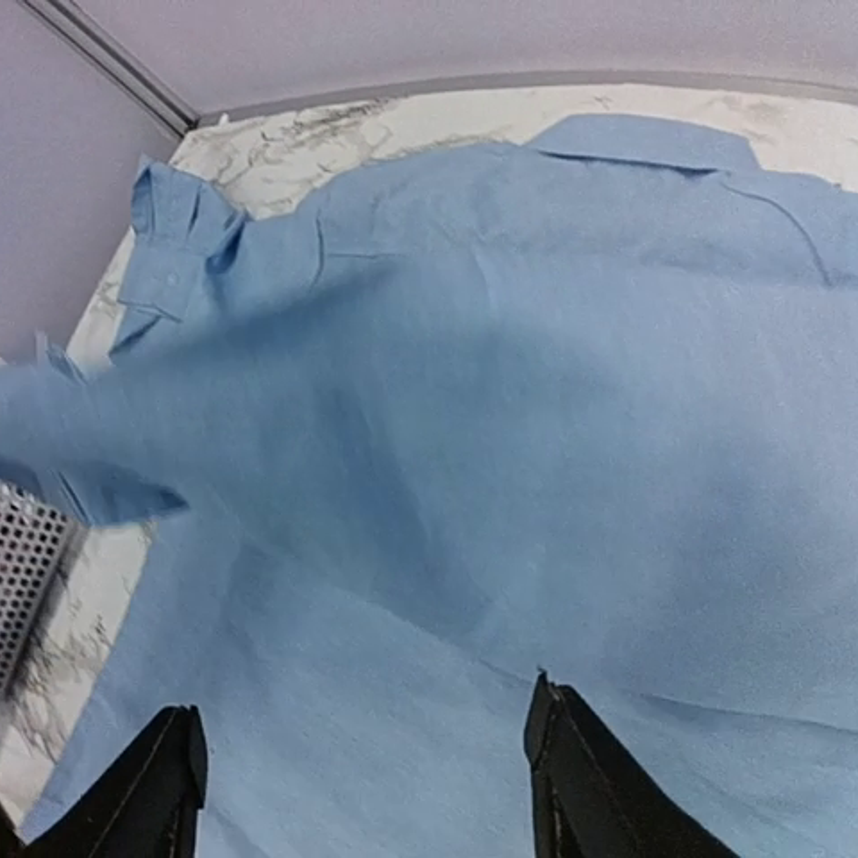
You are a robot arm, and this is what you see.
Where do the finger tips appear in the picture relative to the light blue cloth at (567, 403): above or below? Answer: In the picture, the finger tips are below the light blue cloth at (567, 403).
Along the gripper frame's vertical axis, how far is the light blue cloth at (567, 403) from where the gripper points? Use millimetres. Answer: Move 24 mm down.
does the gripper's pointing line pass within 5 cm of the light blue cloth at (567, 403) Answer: No
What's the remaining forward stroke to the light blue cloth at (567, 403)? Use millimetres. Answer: Around 191 mm forward.
